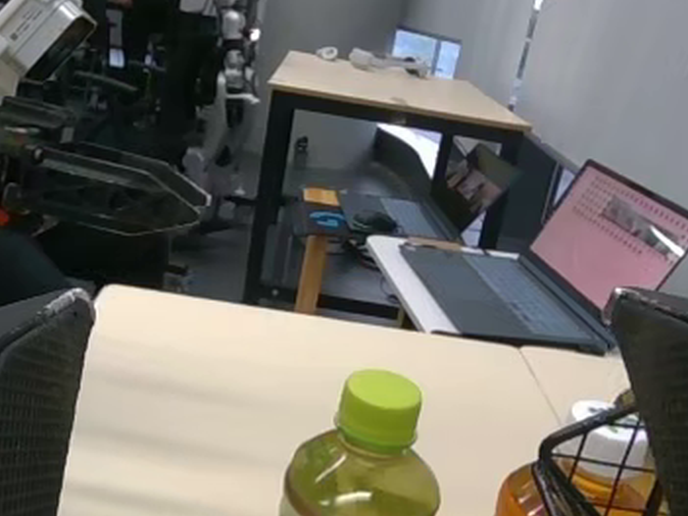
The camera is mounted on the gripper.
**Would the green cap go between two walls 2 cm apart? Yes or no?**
no

